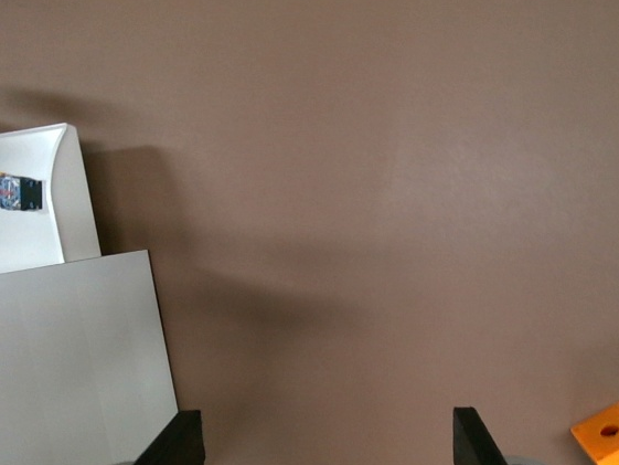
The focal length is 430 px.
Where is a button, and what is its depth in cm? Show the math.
Location: (20, 192)
Endpoints: (21, 177), (21, 210)
Size in the image = 210 - 177 = 33 px
True size: about 3.6 cm
Distance from the camera = focal length * true size / size in the image = 430 * 3.6 / 33 = 46.9 cm
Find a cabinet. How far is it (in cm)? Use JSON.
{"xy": [83, 369], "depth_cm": 42.2}
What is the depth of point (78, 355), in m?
0.417
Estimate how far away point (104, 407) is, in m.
0.443
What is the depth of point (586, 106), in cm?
49.0
